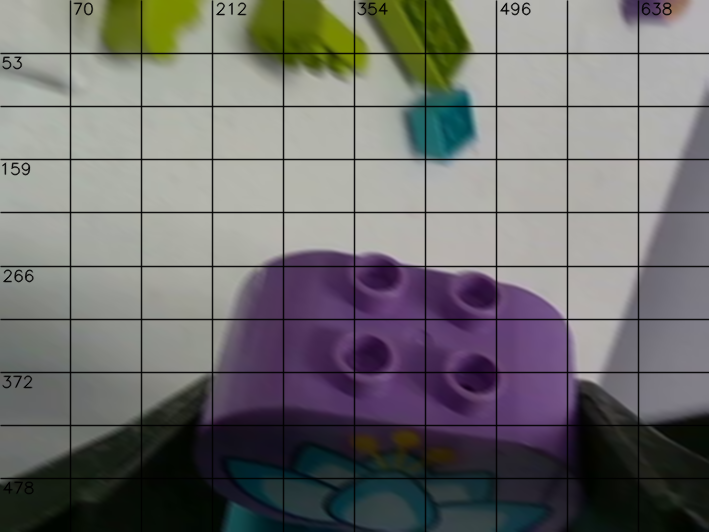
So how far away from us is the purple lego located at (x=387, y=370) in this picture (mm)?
Around 105 millimeters.
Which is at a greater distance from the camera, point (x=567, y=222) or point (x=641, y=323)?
Probably point (x=641, y=323).
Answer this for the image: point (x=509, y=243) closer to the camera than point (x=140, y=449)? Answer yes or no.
no
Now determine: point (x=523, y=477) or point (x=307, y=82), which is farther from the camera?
Point (x=307, y=82) is the farther one.
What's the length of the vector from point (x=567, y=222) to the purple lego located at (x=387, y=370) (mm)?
529 millimeters
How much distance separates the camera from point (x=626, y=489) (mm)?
Maybe 95 millimeters.
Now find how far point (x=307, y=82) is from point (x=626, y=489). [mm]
Looks like 306 millimeters.
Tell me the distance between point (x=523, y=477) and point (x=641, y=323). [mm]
Looks like 742 millimeters.
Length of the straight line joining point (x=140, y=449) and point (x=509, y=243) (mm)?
Best guess: 468 millimeters.
